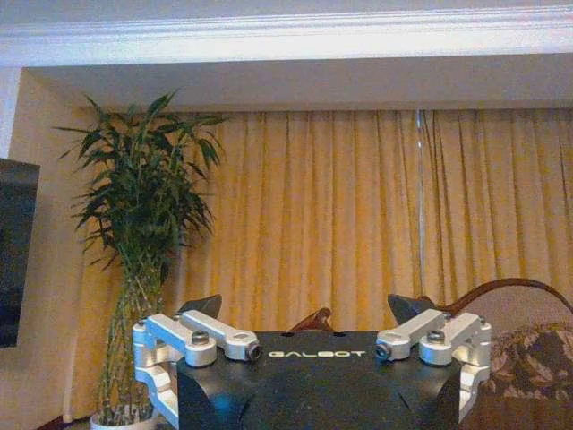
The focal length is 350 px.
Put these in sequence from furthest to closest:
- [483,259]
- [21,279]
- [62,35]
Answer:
1. [483,259]
2. [62,35]
3. [21,279]

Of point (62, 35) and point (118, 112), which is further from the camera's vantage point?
point (118, 112)

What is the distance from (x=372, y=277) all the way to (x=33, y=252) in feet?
7.298

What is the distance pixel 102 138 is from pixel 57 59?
0.517 metres

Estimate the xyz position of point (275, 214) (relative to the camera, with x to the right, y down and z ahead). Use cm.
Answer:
(-9.3, -3.7, 262.6)

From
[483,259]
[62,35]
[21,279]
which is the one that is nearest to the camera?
[21,279]

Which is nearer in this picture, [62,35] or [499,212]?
[62,35]

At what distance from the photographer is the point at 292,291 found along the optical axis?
8.276 feet

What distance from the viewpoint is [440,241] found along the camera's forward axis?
2.524 meters

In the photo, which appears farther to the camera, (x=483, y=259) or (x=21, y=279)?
(x=483, y=259)

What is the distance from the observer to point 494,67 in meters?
2.000

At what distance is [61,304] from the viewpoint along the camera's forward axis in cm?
242.4

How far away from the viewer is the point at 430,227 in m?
2.521

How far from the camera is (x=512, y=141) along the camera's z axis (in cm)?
262.5

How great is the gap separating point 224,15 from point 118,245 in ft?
4.645

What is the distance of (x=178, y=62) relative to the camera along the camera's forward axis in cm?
202.5

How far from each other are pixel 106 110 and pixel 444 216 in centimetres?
265.8

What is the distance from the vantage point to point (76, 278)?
257.1 centimetres

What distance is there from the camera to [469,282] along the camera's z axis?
2.466 meters

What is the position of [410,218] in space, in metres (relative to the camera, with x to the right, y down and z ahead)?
(0.886, -0.010, 2.543)

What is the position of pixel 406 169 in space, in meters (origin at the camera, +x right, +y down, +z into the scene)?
(0.877, -0.369, 2.611)

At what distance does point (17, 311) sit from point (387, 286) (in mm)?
2191

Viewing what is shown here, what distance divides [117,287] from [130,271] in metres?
0.803
